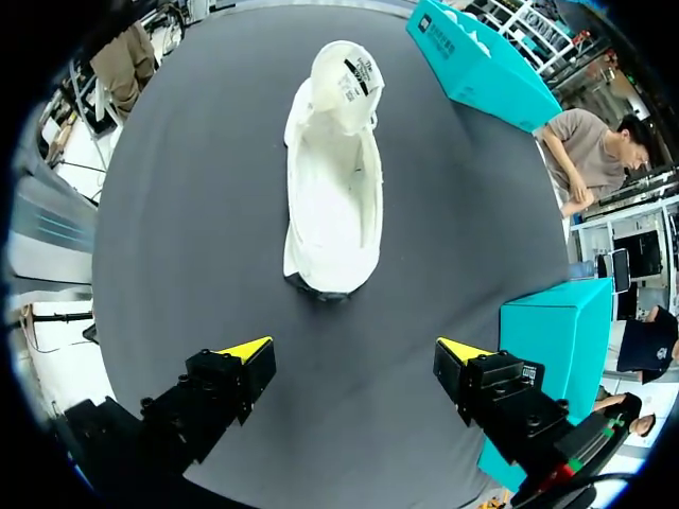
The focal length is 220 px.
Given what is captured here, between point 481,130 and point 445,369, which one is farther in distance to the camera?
point 481,130

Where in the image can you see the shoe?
[334, 202]

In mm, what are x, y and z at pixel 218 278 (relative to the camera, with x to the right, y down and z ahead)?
(-155, 19, 215)

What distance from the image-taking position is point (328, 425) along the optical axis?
8.70 inches

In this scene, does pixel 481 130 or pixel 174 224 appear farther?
pixel 481 130

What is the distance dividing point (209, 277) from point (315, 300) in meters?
0.126

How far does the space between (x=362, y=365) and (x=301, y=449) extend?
151 millimetres

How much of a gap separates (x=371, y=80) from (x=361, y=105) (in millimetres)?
28

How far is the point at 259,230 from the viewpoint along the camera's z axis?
23.1 centimetres

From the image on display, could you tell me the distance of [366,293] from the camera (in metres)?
0.250

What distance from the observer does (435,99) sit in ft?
1.049

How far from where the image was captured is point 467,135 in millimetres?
322

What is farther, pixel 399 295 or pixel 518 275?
pixel 518 275

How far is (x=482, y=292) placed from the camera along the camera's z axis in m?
0.286

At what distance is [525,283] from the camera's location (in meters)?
0.313

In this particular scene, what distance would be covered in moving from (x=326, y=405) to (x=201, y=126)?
417mm

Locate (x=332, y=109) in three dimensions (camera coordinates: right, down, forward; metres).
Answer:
(-0.022, -0.141, 0.173)

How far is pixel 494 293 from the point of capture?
292 mm
